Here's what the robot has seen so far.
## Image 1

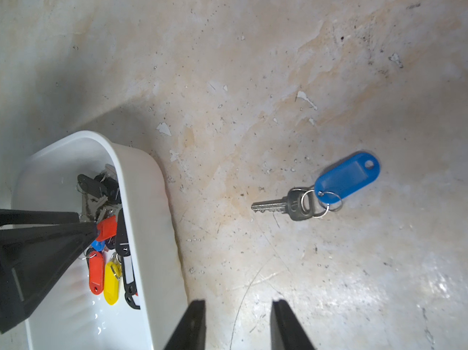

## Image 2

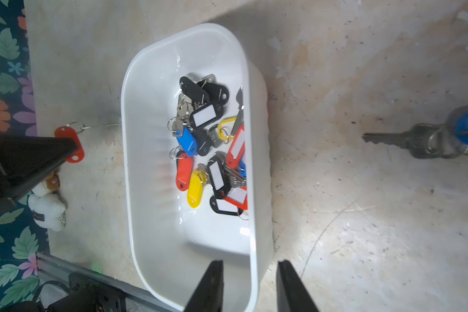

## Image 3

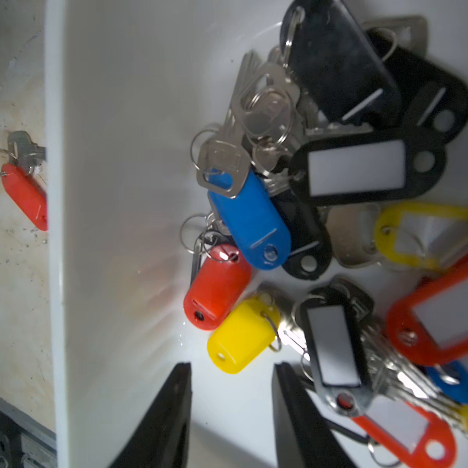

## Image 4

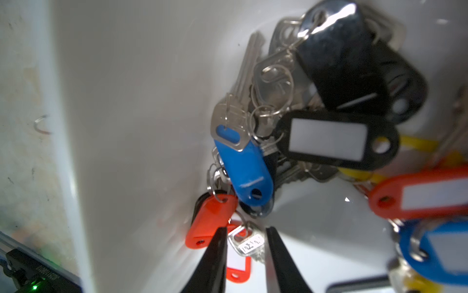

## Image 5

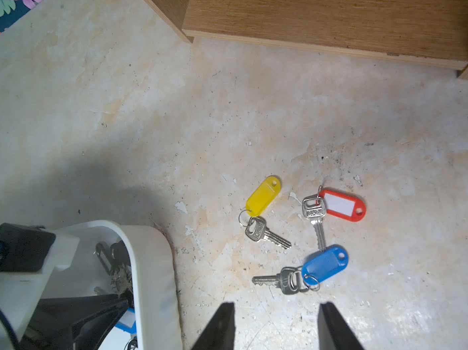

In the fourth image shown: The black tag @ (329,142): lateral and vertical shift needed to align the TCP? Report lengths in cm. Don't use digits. right by four centimetres, up by six centimetres
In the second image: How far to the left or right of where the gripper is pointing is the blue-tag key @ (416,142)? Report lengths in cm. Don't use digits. right by thirteen centimetres
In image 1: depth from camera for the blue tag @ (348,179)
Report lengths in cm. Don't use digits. eighteen centimetres
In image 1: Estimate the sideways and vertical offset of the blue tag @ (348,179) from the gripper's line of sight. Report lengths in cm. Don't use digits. right by nine centimetres, up by one centimetre
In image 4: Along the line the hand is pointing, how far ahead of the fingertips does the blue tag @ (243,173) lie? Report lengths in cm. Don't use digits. one centimetre
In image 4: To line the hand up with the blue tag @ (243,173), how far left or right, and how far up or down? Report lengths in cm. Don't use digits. right by zero centimetres, up by four centimetres
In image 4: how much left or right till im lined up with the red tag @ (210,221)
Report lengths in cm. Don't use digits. left by two centimetres
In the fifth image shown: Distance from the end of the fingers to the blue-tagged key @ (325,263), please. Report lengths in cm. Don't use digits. fourteen centimetres
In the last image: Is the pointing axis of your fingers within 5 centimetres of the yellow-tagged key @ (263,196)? yes
